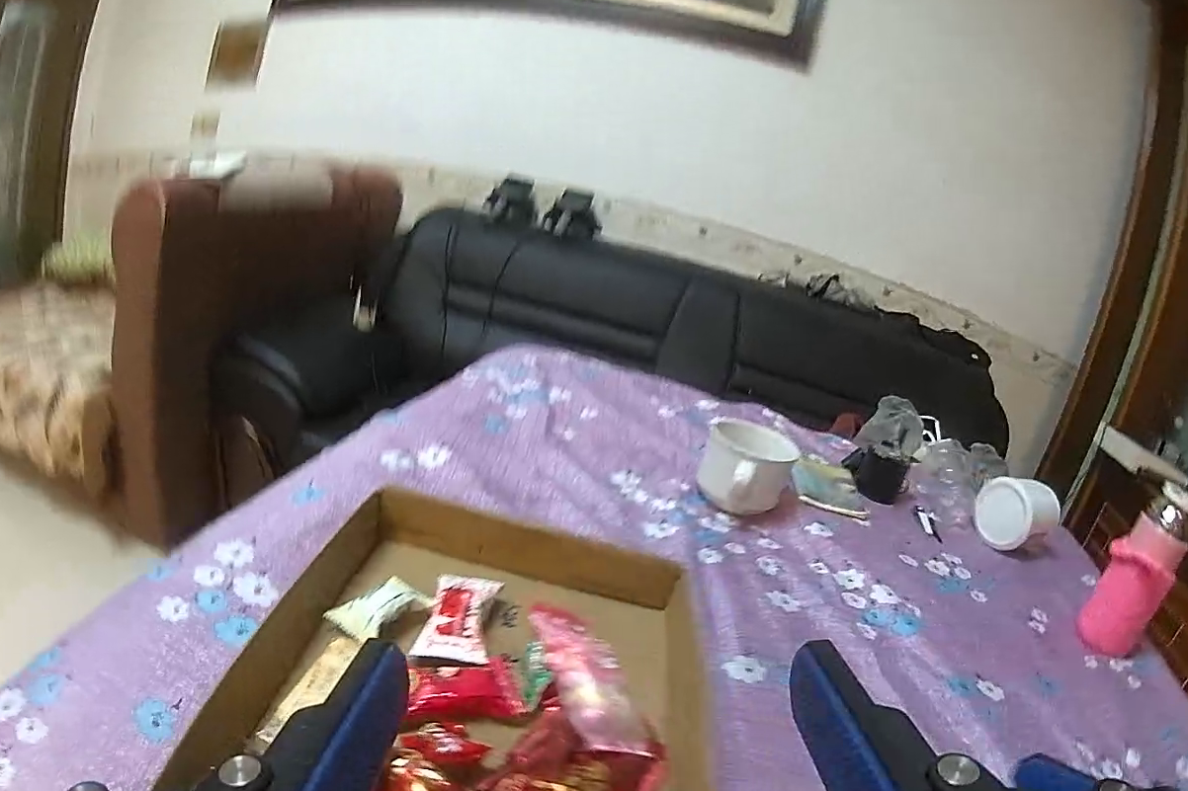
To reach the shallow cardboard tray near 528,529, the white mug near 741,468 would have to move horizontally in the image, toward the left.
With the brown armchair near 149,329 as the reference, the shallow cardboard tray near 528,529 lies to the right in the picture.
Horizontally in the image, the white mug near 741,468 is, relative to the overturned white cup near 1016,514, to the left.
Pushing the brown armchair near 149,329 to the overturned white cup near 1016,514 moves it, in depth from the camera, closer
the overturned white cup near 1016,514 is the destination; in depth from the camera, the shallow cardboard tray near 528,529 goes farther
